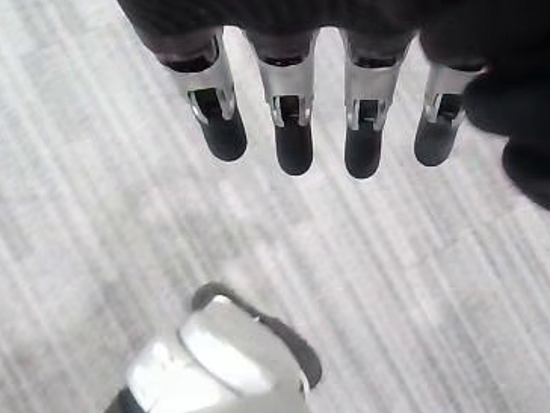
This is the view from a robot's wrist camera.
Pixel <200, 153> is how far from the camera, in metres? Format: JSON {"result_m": 0.616}
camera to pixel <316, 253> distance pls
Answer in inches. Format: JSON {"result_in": 23.0}
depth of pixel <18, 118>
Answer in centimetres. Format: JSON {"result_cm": 62.4}
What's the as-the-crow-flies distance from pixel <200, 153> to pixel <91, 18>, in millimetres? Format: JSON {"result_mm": 212}
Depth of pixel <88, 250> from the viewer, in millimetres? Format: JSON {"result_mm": 585}
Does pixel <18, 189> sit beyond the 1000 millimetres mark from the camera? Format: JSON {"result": false}
